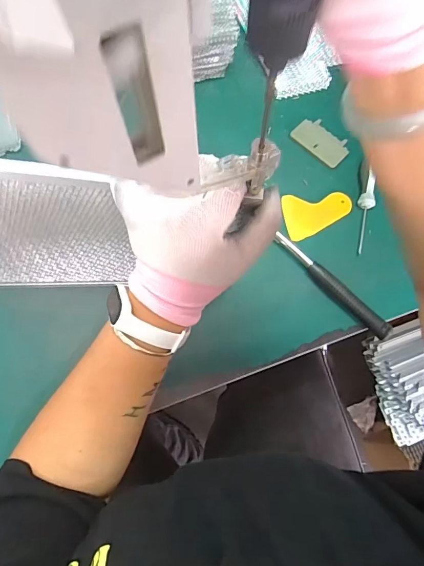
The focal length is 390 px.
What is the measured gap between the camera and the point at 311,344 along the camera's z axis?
19.99 inches

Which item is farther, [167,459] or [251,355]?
[167,459]

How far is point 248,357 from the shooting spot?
503 millimetres

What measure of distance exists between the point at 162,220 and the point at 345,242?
36.2 cm

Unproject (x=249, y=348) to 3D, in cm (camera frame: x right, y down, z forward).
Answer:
(4.8, 8.5, 50.6)

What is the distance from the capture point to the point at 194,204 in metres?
0.261

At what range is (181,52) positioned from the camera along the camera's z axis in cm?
13.7

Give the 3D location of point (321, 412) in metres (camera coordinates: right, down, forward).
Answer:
(0.182, 0.216, 0.654)

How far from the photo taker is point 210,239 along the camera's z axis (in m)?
0.266

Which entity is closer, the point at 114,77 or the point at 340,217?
the point at 114,77

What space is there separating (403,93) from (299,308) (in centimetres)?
36.0

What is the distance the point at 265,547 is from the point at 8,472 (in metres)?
0.216

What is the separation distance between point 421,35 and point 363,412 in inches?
46.72

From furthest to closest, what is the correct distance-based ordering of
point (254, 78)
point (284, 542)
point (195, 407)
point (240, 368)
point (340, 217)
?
point (195, 407) > point (254, 78) > point (340, 217) > point (240, 368) > point (284, 542)

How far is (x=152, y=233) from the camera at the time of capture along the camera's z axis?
282 millimetres

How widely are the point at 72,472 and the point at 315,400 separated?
0.453 metres

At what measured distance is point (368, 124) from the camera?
0.209m

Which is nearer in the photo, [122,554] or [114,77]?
[114,77]

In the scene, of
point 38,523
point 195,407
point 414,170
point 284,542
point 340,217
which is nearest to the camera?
point 414,170

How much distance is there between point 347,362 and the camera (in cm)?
122.3

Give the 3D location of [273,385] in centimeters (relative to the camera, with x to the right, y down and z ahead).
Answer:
(10.5, 17.5, 67.5)

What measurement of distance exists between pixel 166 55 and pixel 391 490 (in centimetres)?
30.2

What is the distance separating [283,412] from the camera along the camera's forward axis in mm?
638
